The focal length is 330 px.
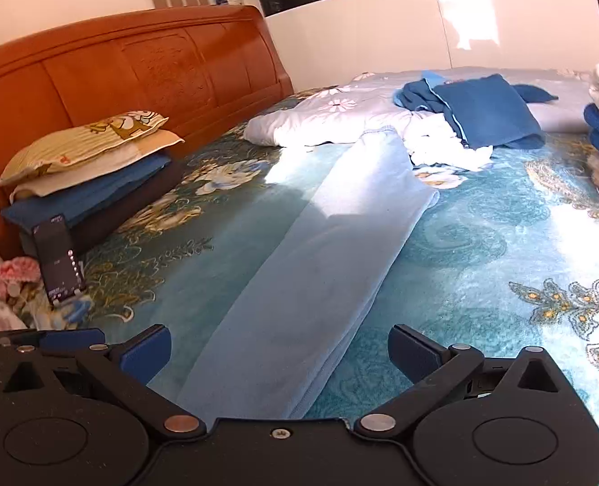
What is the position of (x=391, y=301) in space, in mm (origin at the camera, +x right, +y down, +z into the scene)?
(88, 56, 307)

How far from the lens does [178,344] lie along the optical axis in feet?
1.07

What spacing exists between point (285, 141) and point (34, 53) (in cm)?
81.0

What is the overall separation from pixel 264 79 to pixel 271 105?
157mm

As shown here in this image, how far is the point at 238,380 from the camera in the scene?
25.9cm

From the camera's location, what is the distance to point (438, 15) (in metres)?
1.43

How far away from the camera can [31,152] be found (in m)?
0.48

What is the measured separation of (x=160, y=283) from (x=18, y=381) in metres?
0.41

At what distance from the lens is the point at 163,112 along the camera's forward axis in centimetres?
103.8

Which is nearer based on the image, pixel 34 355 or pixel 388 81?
pixel 34 355

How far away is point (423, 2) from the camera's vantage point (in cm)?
142.6

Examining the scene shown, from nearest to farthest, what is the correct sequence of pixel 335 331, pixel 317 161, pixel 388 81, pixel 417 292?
pixel 335 331, pixel 417 292, pixel 317 161, pixel 388 81

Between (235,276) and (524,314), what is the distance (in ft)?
1.08

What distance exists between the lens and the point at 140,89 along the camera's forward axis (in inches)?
37.11

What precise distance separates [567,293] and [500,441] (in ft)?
0.93

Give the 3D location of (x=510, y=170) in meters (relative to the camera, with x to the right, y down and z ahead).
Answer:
(0.354, -0.121, 0.472)

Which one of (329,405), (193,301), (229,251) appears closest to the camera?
(329,405)

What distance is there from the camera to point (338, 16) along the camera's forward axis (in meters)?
1.66

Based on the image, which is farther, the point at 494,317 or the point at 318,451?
the point at 494,317

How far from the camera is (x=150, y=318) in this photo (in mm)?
374

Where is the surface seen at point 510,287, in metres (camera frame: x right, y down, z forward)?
(0.200, 0.042, 0.270)

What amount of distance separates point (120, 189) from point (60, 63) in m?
0.50

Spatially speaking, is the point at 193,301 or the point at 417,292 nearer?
the point at 417,292
